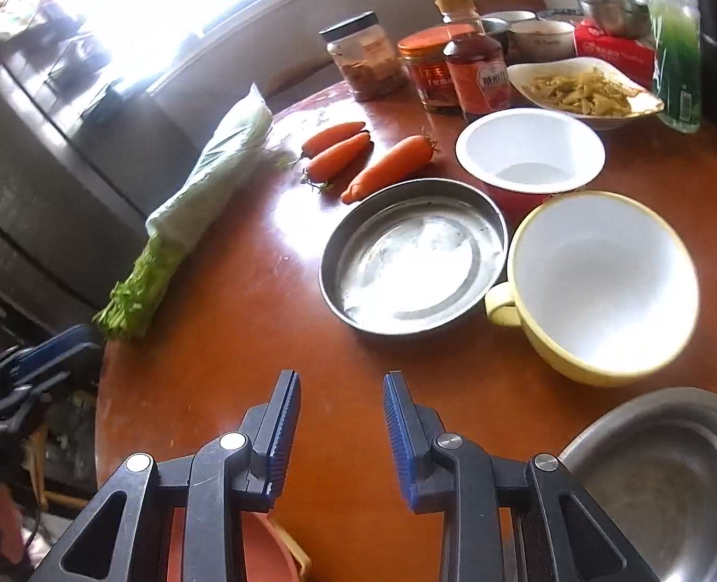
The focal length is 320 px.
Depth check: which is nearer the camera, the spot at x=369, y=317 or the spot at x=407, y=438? spot at x=407, y=438
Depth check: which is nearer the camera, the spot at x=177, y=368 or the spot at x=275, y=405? spot at x=275, y=405
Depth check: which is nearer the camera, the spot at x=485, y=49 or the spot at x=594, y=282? spot at x=594, y=282
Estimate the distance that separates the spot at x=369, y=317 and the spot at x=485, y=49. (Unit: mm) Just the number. 273
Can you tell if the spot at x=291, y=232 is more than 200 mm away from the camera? Yes
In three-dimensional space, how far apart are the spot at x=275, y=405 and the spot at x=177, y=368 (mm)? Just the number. 253
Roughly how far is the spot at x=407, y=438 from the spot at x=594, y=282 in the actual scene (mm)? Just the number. 163
